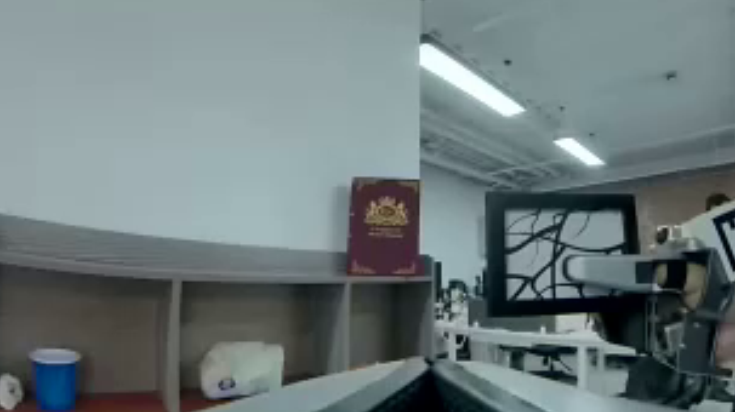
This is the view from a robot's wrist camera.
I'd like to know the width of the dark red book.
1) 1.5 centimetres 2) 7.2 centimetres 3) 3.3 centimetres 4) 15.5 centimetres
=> 4
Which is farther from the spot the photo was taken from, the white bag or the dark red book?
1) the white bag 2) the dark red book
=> 2
